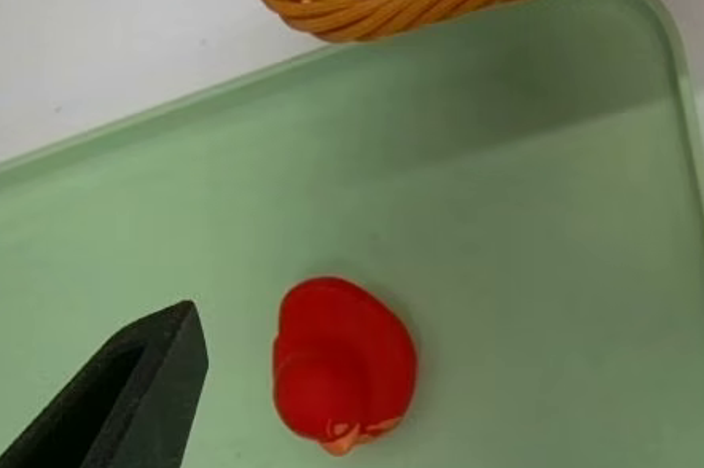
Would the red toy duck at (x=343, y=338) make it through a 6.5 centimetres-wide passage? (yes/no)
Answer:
Yes.
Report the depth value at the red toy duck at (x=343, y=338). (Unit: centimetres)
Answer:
30.4 centimetres.
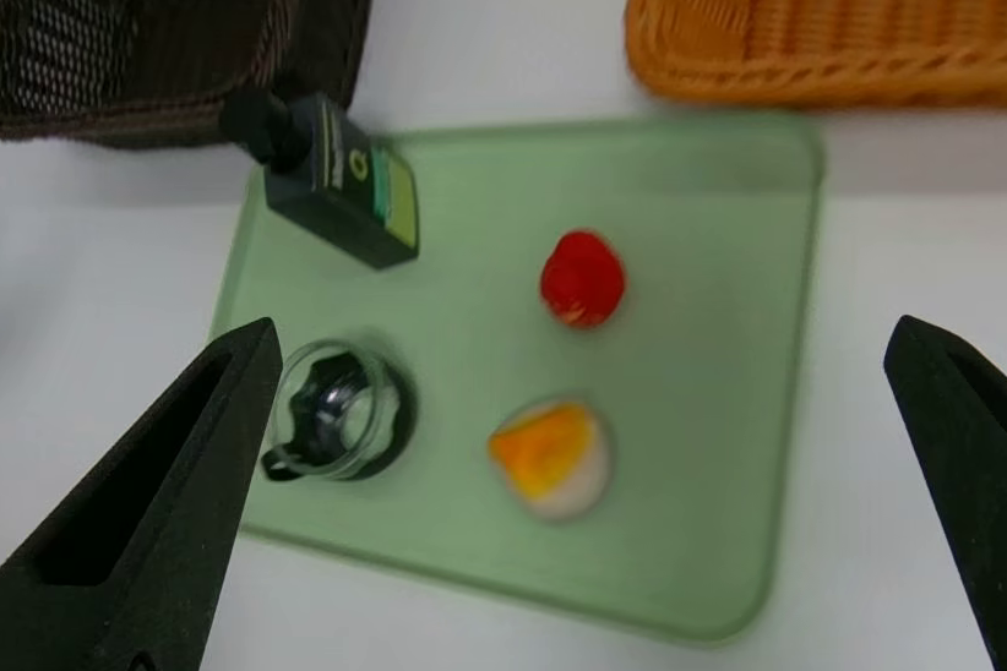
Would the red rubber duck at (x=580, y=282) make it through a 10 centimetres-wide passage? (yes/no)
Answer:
Yes.
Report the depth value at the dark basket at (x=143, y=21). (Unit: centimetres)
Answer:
66.2 centimetres.
